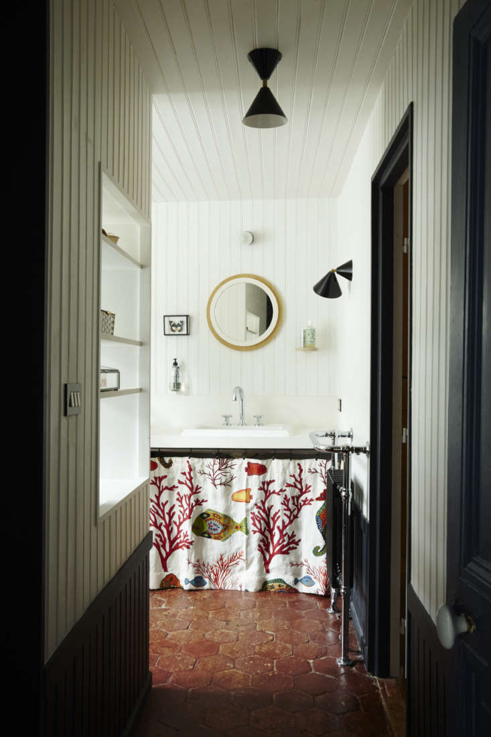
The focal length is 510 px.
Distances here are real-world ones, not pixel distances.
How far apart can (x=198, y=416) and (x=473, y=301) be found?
10.7 ft

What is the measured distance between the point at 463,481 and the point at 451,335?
28cm

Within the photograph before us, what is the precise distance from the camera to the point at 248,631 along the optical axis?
277 cm

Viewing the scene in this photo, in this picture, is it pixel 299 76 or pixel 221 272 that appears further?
pixel 221 272

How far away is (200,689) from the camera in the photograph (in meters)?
2.25

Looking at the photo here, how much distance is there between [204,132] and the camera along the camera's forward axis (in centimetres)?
276

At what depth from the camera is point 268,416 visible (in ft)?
13.0

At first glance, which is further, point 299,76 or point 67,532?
point 299,76

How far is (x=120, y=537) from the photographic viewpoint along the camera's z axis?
188 centimetres

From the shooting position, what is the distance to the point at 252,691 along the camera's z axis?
225 centimetres

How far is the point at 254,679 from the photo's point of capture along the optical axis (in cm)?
233

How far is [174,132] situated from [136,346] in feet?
4.24

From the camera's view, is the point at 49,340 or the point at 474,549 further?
the point at 49,340

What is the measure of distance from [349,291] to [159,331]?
158 cm

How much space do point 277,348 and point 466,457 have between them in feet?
10.1

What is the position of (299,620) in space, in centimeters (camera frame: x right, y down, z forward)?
(30, 143, 291)

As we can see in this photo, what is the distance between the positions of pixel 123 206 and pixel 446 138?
1234 millimetres

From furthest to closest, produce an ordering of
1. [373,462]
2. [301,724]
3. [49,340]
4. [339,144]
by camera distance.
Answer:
1. [339,144]
2. [373,462]
3. [301,724]
4. [49,340]

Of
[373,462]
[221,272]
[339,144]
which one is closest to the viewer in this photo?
[373,462]

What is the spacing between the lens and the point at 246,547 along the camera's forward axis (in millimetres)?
3260

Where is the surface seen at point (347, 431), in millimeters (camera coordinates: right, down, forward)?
(643, 393, 3215)

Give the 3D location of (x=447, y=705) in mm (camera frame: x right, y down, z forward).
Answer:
(498, 831, 1266)

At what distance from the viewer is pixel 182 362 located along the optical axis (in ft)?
13.3
